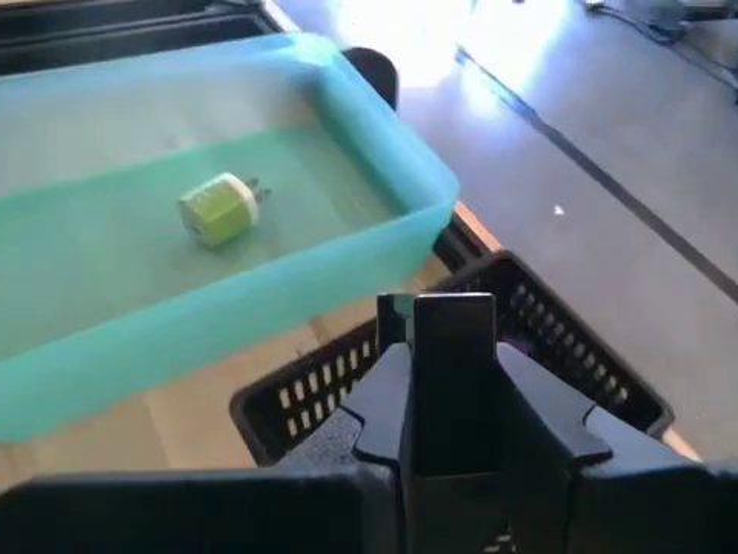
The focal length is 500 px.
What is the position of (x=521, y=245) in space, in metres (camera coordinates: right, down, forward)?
(0.415, -0.085, 1.316)

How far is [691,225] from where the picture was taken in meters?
1.43

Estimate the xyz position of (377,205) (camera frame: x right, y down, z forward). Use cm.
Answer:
(0.7, -4.8, 33.6)

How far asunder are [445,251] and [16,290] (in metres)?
0.23

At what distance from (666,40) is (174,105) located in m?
2.55

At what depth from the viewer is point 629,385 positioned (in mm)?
210

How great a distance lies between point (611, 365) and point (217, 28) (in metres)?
0.41

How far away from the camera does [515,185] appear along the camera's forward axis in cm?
145.9

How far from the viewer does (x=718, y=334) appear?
119.7cm

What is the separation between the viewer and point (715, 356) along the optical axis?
115.9 centimetres

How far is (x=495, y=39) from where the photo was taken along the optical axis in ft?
6.59

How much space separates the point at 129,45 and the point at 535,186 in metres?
1.27

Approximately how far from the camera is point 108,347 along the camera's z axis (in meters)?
0.21

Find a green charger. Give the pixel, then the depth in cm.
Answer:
(222, 208), 29.3 cm

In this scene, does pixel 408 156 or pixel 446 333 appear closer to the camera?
pixel 446 333

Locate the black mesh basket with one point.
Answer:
(555,362)

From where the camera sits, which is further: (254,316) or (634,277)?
(634,277)

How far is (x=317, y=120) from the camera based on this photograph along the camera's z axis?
0.39 metres

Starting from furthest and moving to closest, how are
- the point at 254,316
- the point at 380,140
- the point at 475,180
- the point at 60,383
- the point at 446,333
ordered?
the point at 475,180 → the point at 380,140 → the point at 254,316 → the point at 60,383 → the point at 446,333
